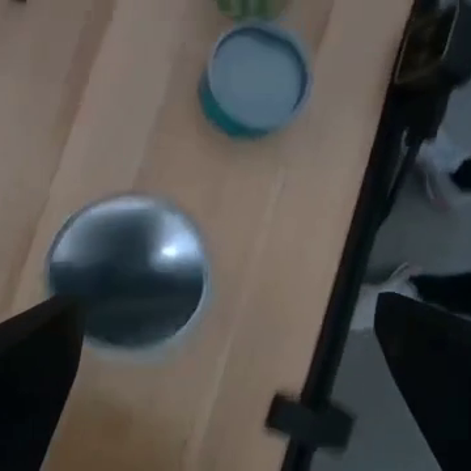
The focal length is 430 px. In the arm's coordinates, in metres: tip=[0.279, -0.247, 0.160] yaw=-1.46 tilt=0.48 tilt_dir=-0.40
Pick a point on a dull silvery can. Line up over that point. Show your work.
Dull silvery can: at (127, 272)
Spot straight below the gripper: (184, 297)
Offset right in the image ≈ -0.023 m
Offset up in the image ≈ 0.011 m
Image right, in the arm's axes = (cos(yaw), sin(yaw)) = (cos(-1.46), sin(-1.46)) = (0.111, -0.994)
Image up, in the arm's axes = (-sin(yaw), cos(yaw)) = (0.994, 0.111)
Move = offset right · image right + offset up · image up = -0.023 · (0.111, -0.994) + 0.011 · (0.994, 0.111) = (0.008, 0.024) m
Goal = tip + move = (0.279, -0.247) + (0.008, 0.024) = (0.287, -0.223) m
Distance to move = √(0.008² + 0.024²) = 0.025 m
Already lined up (within 0.02 m)? 0.025 ≥ 0.02, so no
